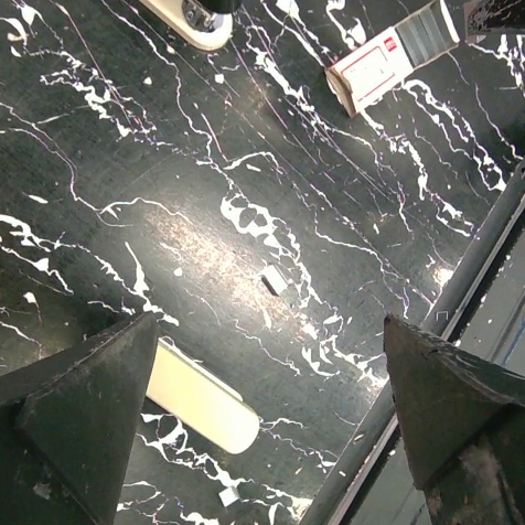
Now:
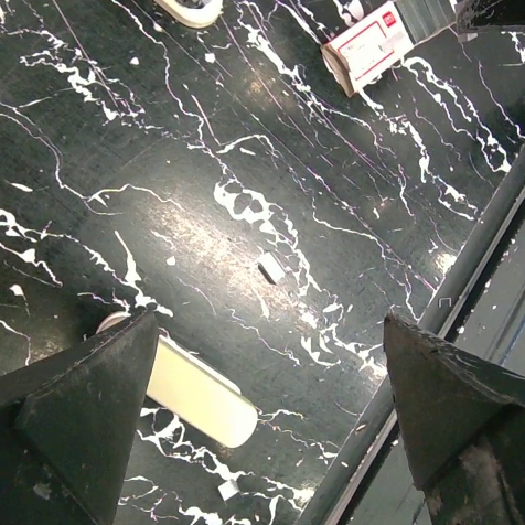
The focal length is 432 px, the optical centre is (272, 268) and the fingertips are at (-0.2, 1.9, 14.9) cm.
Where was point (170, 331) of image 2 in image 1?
[175, 339]
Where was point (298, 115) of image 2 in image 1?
[302, 133]
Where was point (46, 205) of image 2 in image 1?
[61, 217]
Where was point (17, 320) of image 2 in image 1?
[29, 326]
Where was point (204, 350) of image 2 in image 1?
[208, 358]
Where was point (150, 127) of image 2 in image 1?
[161, 143]
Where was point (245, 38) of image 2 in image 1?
[253, 60]
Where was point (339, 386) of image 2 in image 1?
[338, 396]
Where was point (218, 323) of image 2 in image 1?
[222, 333]
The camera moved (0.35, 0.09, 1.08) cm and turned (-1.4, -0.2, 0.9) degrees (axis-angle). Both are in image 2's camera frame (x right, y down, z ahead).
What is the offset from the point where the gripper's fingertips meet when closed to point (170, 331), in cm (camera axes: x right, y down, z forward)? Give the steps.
In image 1: (175, 339)
Lens distortion: small
Corrected for the turn = (175, 339) rotated by (1.4, 0.2, -0.9) degrees = (178, 330)
Shift in x = 178 - 170 = 8 px, too small to triangulate
Estimated depth ≈ 28.3 cm
Right of the camera = (x - centre x) × depth / focal length = (170 - 272) × 28.3 / 432 = -6.7 cm
Down from the camera = (y - centre y) × depth / focal length = (331 - 268) × 28.3 / 432 = 4.1 cm
From the fingertips = (right, down, depth) - fingertips = (-6.7, 4.1, 28.3) - (-0.2, 1.9, 14.9) = (-6.5, 2.2, 13.4) cm
Would the fingertips close on that exact spot? no
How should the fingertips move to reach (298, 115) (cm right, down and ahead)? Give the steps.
In image 1: (302, 133)
Lens distortion: small
Corrected for the turn = (302, 133) rotated by (1.4, 0.2, -0.9) degrees = (302, 121)
Shift in y = 121 - 115 = 6 px, too small to triangulate
Estimated depth ≈ 30.9 cm
Right of the camera ≈ 1.8 cm
Down from the camera ≈ -11.1 cm
From the fingertips = (right, down, depth) - fingertips = (1.8, -11.1, 30.9) - (-0.2, 1.9, 14.9) = (2.0, -13.0, 16.0) cm
Would the fingertips close on that exact spot? no
